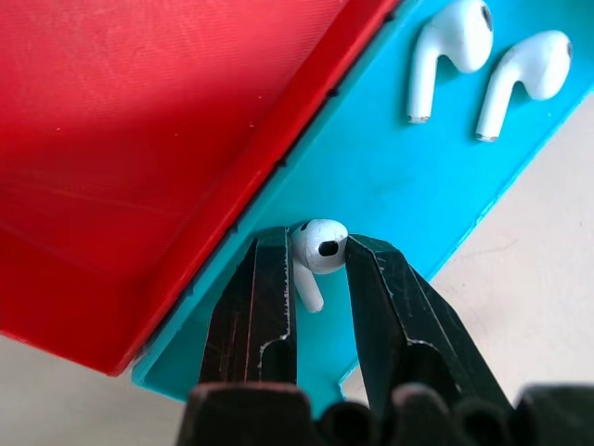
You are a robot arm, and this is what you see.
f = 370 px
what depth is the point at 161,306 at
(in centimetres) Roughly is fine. 7 cm
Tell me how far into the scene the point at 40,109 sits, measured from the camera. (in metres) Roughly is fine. 0.08 m
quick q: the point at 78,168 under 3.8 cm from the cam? no
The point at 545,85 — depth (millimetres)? 99 mm
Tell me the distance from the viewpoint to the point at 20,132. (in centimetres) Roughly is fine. 8 cm
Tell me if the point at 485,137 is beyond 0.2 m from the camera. no
